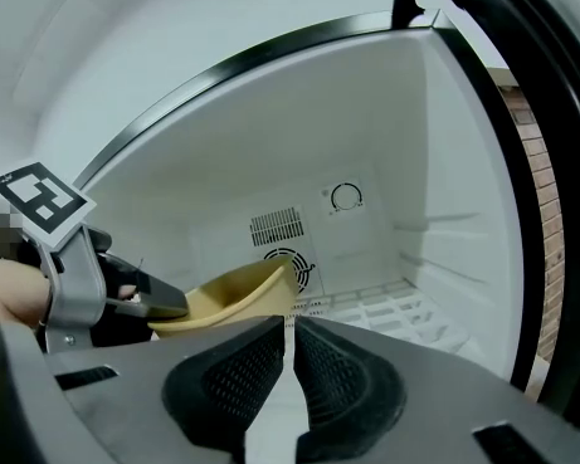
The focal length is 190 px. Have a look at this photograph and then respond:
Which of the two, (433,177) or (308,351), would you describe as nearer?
(308,351)

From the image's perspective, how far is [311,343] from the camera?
87 mm

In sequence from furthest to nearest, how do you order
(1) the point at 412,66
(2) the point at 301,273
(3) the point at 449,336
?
1. (2) the point at 301,273
2. (3) the point at 449,336
3. (1) the point at 412,66

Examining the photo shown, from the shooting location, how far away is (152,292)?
0.14 m

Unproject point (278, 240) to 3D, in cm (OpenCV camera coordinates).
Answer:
(-1.9, 1.5, 32.1)

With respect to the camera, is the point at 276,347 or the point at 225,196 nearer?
the point at 276,347

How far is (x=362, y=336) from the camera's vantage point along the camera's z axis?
80 millimetres

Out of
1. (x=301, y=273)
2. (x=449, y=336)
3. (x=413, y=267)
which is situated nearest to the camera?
(x=449, y=336)

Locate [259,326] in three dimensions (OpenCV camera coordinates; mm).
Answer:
(-16, 49, 92)

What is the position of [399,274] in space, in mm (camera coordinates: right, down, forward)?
(165, 66, 262)

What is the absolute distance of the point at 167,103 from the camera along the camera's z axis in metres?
0.11

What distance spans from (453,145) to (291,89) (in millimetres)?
108

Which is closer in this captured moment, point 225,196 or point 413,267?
point 413,267

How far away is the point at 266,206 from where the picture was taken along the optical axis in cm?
32.7

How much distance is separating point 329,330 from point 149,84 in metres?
0.64

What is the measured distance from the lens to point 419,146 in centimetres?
12.4

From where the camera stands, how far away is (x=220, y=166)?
182 mm

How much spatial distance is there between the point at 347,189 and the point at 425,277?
0.17 metres

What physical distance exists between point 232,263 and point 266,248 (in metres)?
0.08

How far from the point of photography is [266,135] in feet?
0.49

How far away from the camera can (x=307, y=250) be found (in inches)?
12.14

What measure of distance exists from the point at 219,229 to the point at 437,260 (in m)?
0.34

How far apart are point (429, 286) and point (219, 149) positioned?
9.75 inches
